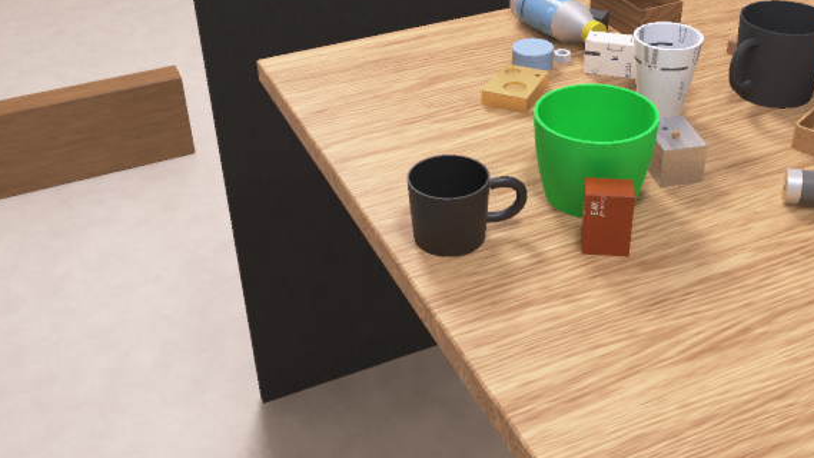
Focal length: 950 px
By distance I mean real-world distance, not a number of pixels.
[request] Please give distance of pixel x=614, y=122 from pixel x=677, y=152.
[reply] approximately 6.8cm
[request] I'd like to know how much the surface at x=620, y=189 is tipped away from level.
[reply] approximately 2 deg
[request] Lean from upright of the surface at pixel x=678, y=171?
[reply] approximately 0 deg
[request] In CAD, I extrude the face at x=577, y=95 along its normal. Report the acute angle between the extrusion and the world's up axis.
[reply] approximately 88 deg
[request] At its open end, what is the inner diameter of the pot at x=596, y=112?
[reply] approximately 10.8cm
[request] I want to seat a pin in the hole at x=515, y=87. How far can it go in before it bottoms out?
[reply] approximately 0.3cm
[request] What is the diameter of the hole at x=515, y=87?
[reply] approximately 2.7cm
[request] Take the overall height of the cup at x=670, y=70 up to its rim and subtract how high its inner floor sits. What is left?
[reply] approximately 9.0cm
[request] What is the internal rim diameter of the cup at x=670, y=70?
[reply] approximately 6.6cm
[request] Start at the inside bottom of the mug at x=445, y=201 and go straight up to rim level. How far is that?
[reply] approximately 5.7cm
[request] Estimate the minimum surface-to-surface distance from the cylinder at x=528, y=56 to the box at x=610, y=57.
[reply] approximately 3.9cm
